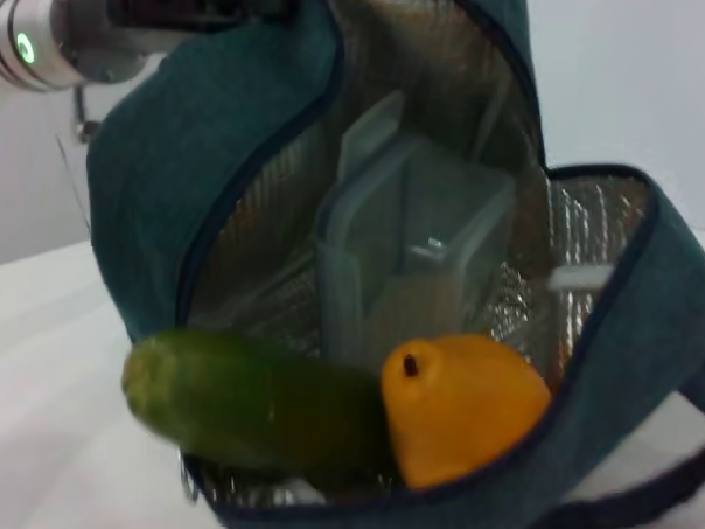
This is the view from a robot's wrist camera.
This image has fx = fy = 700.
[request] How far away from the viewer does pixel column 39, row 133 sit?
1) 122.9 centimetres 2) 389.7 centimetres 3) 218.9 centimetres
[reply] 1
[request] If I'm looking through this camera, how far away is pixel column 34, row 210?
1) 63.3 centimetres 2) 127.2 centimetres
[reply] 2
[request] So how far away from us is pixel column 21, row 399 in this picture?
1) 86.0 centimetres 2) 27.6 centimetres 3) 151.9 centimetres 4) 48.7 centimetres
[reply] 4
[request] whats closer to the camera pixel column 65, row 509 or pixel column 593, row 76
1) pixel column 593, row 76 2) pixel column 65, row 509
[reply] 2
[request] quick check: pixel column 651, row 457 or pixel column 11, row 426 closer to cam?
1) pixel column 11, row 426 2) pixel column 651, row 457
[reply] 2
